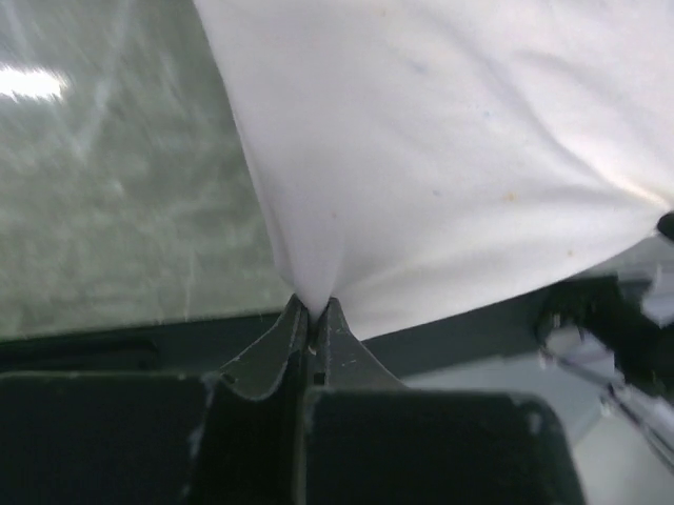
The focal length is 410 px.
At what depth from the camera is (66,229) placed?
0.743 feet

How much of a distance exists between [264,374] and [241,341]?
0.255 m

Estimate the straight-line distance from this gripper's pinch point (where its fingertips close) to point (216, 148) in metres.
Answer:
0.130

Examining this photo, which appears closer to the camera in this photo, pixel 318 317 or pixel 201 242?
pixel 318 317

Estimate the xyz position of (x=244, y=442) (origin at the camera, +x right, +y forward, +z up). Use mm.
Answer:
(-11, 50, -23)

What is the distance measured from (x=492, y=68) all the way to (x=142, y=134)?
0.622 ft

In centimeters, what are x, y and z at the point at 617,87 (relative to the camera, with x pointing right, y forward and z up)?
(16.8, 24.3, 10.0)

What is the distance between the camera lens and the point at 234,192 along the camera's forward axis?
25.2 centimetres

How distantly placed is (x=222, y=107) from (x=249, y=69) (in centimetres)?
2.8

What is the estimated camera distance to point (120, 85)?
0.647 feet

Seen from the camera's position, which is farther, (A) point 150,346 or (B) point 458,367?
(B) point 458,367

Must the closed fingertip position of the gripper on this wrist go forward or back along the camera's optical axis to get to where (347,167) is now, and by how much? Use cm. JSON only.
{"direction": "forward", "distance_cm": 8.2}

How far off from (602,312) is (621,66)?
1.136ft

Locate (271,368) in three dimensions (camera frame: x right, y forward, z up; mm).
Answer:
(-13, 81, -22)

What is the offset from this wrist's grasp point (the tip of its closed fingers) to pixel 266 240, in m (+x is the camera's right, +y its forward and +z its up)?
(-0.041, 0.132, 0.028)

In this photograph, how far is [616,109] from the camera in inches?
9.73

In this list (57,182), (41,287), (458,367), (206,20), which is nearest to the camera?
(206,20)

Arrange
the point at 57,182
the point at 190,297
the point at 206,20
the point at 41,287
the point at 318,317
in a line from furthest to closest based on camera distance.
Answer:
1. the point at 190,297
2. the point at 41,287
3. the point at 57,182
4. the point at 206,20
5. the point at 318,317

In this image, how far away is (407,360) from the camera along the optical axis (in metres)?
0.436

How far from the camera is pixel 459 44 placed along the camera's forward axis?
8.36 inches

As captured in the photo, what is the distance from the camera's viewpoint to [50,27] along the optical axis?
17.5 cm

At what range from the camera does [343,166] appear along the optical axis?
231 mm

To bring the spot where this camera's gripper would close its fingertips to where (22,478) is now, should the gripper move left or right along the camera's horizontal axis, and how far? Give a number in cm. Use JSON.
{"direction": "left", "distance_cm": 1.6}

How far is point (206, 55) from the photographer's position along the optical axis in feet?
0.668

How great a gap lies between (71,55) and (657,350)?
1.810 ft

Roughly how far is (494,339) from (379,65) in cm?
37.4

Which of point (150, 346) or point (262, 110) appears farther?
point (150, 346)
